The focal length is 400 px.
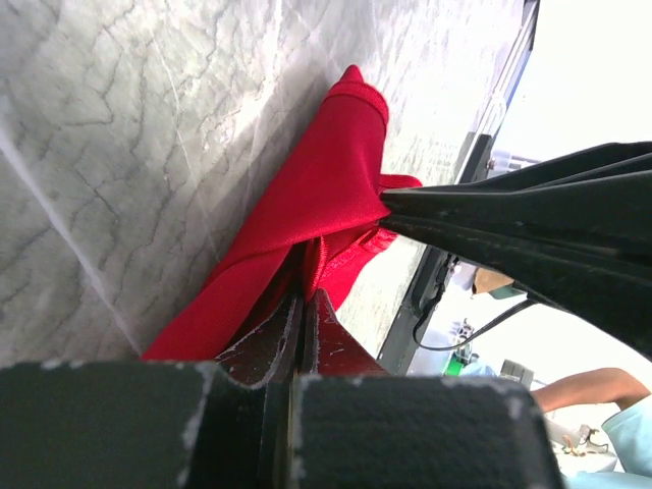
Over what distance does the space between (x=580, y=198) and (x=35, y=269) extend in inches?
4.45

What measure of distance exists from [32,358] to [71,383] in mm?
67

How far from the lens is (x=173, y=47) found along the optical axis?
0.091m

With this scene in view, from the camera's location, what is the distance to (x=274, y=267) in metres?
0.110

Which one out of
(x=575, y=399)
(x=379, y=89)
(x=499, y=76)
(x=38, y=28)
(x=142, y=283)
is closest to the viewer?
(x=38, y=28)

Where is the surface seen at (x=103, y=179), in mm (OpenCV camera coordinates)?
(-48, -15, 86)

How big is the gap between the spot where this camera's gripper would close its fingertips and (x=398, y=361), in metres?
0.253

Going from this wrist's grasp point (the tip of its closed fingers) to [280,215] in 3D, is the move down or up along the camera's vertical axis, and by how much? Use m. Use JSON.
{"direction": "up", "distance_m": 0.027}

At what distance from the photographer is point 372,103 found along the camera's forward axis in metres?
0.133

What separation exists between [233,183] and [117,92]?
0.143ft

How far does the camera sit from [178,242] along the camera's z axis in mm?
110

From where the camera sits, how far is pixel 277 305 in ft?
0.391

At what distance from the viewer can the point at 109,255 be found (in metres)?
0.093

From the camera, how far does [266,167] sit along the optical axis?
13.2 centimetres

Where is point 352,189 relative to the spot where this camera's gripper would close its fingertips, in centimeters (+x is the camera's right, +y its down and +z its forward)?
(1.4, -3.4, -3.5)

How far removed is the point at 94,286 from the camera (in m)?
0.092

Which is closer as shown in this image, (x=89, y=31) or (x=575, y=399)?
(x=89, y=31)

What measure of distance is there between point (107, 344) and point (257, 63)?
0.284ft

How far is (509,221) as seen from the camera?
0.094m

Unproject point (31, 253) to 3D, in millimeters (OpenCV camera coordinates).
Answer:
(-58, 1, 78)

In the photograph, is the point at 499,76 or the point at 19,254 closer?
the point at 19,254

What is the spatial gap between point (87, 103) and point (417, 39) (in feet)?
0.581

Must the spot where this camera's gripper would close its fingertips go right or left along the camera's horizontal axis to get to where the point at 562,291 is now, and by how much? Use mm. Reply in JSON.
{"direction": "right", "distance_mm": 58}

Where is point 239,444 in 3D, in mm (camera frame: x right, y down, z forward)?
(-10, 24, 49)

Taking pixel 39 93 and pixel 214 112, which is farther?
pixel 214 112

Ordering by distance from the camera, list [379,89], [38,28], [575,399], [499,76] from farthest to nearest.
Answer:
[575,399]
[499,76]
[379,89]
[38,28]

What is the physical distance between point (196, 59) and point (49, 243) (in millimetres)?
54
